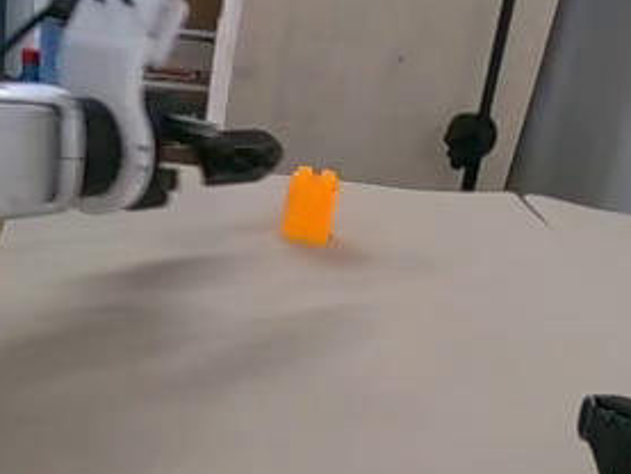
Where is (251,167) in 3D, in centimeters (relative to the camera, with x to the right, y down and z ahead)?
(-4.0, -4.2, 55.8)

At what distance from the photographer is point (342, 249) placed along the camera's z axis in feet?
1.915

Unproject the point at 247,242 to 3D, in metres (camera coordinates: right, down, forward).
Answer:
(-0.043, 0.004, 0.561)

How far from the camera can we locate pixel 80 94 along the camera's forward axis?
0.444m

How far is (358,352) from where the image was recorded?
1.461 ft

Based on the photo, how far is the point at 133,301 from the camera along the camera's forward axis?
44.9 cm

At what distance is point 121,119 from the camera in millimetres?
450

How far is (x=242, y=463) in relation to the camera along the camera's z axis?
1.102 feet

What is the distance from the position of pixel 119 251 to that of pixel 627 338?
0.963 feet

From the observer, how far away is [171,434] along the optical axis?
34.6cm

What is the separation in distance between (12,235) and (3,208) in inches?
4.37

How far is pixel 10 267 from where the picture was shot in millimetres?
462

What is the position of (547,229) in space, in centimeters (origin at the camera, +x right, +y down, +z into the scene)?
(17.7, -0.5, 71.5)

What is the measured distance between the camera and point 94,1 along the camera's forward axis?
44.0 centimetres

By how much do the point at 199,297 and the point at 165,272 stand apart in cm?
3.3
